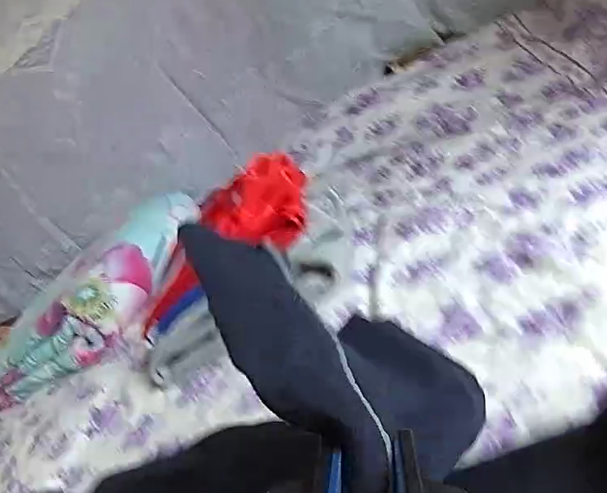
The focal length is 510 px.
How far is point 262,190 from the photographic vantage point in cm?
50.3

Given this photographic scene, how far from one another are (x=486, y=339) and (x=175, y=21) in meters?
0.879

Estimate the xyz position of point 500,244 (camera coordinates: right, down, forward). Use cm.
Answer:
(15.8, -0.4, 38.6)

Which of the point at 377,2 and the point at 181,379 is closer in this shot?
the point at 181,379

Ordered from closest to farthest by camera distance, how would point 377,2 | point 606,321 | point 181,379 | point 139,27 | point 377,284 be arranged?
1. point 606,321
2. point 377,284
3. point 181,379
4. point 377,2
5. point 139,27

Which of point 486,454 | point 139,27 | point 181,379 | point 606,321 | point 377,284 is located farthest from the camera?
point 139,27

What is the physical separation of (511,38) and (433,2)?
0.147 meters

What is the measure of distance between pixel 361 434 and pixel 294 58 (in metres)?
0.858

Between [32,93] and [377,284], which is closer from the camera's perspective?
[377,284]

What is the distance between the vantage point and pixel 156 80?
97.1 cm

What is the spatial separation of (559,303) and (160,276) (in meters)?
0.715

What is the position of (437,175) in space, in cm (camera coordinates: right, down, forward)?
(16.6, -9.2, 61.7)

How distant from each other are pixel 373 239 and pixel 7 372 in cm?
74.7

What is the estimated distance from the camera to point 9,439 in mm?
665

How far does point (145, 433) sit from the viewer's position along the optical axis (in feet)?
1.467

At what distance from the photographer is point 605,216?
13.03 inches

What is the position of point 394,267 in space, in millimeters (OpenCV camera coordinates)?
(82, 19, 457)

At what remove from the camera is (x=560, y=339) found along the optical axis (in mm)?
251

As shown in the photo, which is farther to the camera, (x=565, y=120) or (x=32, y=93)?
(x=32, y=93)

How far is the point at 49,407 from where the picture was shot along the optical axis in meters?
0.668

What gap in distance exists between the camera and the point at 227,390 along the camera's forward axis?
42.3 centimetres

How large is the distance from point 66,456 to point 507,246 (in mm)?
509

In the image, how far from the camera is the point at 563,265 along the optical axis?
311mm
